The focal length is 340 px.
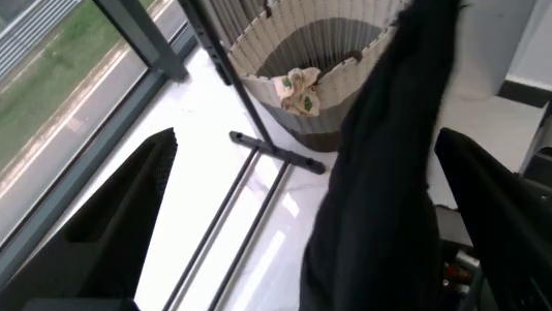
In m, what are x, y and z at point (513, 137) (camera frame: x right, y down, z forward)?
(0.812, -0.060, 1.158)

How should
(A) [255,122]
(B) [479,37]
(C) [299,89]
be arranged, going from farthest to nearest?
(B) [479,37]
(A) [255,122]
(C) [299,89]

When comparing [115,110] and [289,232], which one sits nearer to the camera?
[289,232]

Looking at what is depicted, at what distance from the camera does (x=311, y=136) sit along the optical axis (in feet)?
3.796

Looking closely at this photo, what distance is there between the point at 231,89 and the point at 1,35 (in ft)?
2.698

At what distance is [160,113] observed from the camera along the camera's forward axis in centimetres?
154.4

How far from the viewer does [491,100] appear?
1236 mm

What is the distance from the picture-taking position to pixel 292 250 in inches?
45.04

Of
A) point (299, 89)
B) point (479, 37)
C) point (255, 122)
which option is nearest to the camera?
point (299, 89)

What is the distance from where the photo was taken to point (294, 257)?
1.131m

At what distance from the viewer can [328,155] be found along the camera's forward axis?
1.273m

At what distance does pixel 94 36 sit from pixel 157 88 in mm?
343

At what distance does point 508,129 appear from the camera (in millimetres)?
1175

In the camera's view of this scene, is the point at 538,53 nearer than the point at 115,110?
Yes

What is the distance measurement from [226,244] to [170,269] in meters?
0.218

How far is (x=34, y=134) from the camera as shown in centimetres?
129.3

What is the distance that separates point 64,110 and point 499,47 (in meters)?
1.761

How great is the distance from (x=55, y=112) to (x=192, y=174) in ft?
1.955

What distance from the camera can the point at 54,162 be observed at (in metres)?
1.399

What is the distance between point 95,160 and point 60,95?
299 mm

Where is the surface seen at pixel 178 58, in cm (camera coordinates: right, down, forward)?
(-45.3, -44.7, 155.0)

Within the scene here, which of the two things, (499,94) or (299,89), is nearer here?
(299,89)

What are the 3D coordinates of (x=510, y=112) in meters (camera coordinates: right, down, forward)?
(0.833, -0.155, 1.202)
